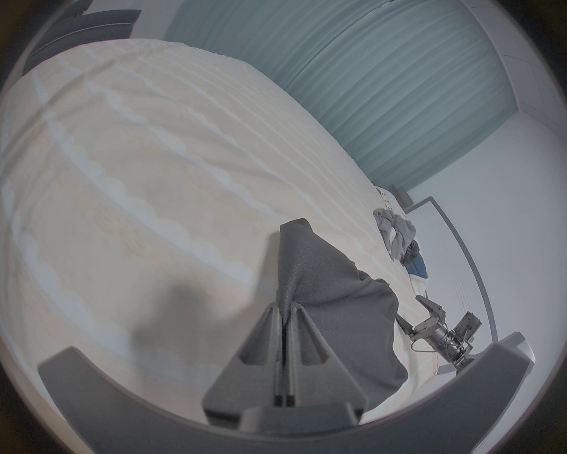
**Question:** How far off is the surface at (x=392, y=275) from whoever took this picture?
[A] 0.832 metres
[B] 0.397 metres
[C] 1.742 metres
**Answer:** B

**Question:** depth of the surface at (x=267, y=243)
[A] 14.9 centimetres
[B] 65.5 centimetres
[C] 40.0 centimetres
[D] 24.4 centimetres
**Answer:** A

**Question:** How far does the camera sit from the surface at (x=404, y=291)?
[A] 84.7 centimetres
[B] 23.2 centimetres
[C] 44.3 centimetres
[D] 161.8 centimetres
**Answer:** C

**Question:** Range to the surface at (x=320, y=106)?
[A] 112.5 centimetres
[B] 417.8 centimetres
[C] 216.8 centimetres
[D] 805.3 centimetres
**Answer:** A

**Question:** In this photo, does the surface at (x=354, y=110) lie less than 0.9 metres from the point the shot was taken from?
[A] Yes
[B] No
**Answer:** B

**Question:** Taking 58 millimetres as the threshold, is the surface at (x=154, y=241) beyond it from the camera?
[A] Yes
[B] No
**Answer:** A

